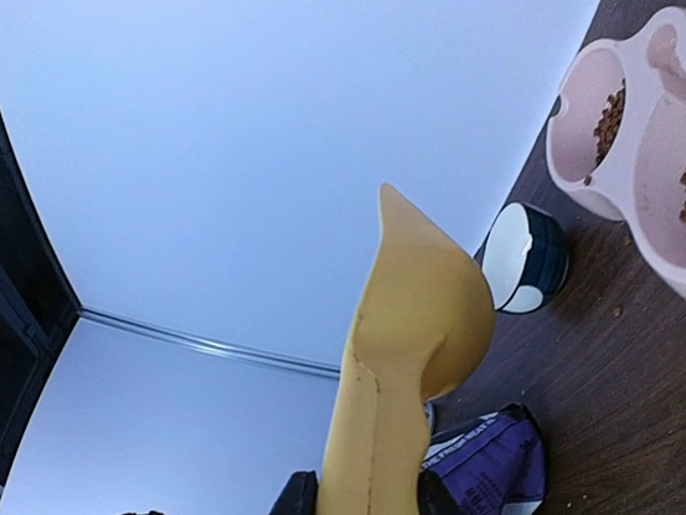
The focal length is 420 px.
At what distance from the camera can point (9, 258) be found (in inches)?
90.19

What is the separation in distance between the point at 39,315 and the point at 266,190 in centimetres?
294.8

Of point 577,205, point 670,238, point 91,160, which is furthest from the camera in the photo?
point 91,160

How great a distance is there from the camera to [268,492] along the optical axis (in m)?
0.86

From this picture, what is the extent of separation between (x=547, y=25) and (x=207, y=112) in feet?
1.60

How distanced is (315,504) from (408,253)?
0.07 meters

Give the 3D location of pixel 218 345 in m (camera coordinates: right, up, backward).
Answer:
(-0.332, -0.233, -1.077)

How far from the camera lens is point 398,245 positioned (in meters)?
0.13

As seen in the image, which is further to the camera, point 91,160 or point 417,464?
point 91,160

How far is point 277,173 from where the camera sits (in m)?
0.66

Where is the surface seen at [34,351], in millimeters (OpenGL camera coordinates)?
(-2279, -678, -2476)

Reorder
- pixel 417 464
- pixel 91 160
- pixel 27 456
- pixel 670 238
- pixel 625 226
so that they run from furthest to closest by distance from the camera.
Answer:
pixel 27 456, pixel 91 160, pixel 625 226, pixel 670 238, pixel 417 464

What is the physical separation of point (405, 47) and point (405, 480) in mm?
511

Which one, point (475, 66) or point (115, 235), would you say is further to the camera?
point (115, 235)

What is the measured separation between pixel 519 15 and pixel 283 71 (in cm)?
31.3

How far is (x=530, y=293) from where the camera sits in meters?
0.36

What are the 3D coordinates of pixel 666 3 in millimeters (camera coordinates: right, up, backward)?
(273, 220, -238)

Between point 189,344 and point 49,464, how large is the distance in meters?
0.50

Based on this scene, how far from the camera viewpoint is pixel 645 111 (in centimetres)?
21.3

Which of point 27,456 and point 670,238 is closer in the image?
point 670,238

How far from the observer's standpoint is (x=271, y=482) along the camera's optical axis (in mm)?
879

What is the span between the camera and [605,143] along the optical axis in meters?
0.30

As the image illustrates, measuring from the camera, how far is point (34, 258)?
8.360ft
